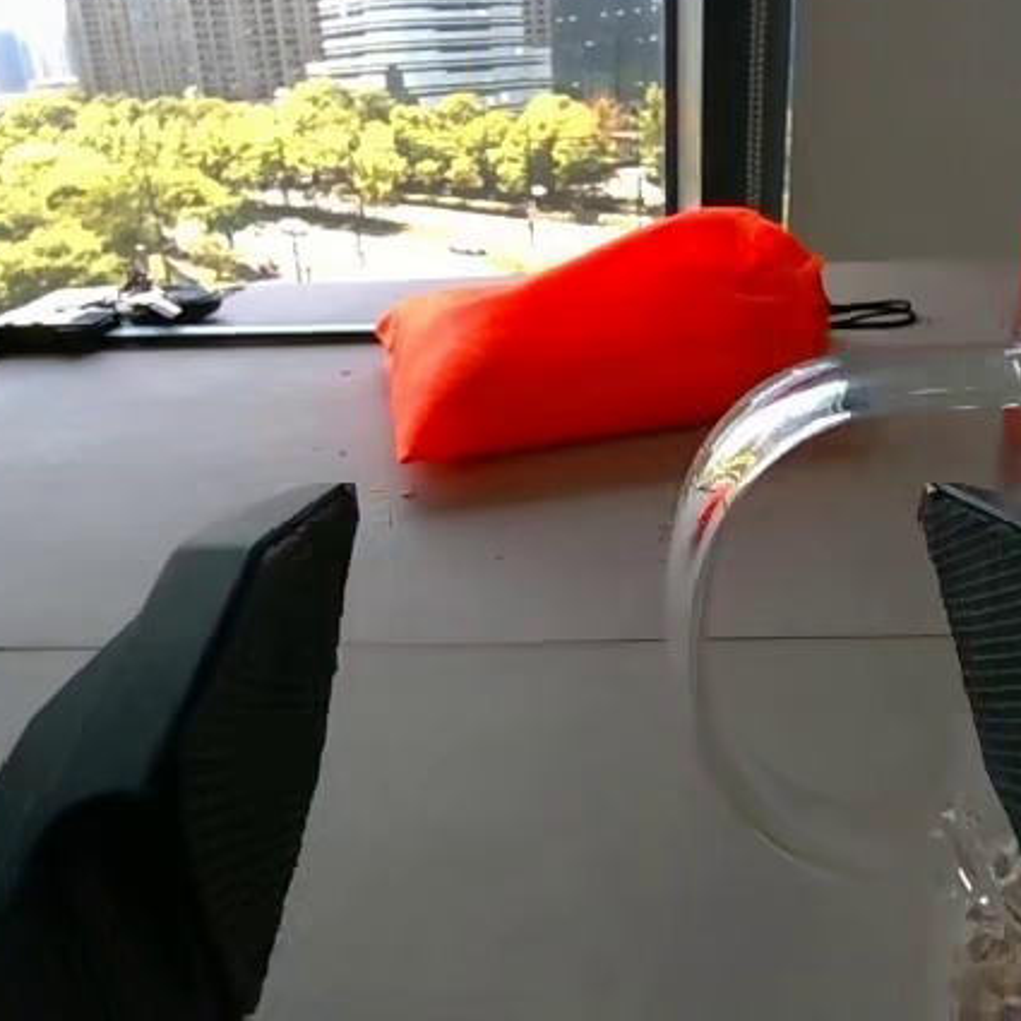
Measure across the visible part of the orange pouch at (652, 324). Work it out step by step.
Real size ≈ 15.6 cm
Edge pixels: (390, 367), (824, 297)
Apparent size = √((824 − 390)² + (367 − 297)²) = 440 px
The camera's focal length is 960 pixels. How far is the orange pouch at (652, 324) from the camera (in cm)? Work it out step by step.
Depth = focal length × real size ÷ apparent size = 960 × 15.6 ÷ 440 = 34.0 cm
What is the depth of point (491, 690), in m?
0.203
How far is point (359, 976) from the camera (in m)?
0.136
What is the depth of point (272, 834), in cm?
7.3
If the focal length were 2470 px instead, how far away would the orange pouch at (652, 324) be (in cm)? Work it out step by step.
Depth = focal length × real size ÷ apparent size = 2470 × 15.6 ÷ 440 = 87.6 cm
